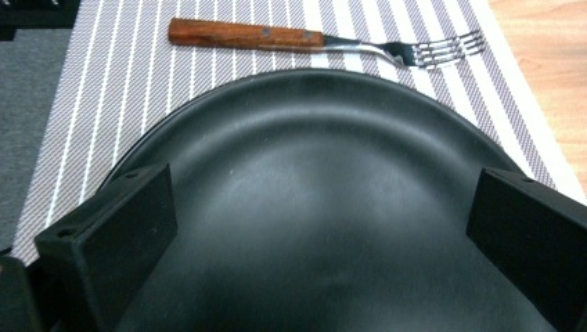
Question: As the frame is displayed, does the black pan seen at [327, 163] sit down or up from the wooden handle seen at [197, 32]?
Answer: down

Question: Taking the wooden handle seen at [197, 32] as the reference point, is the black pan seen at [327, 163] to the right or to the left in the picture?
Answer: right

Question: Is the measured width of the wooden handle seen at [197, 32] above 3 cm?
Answer: nope

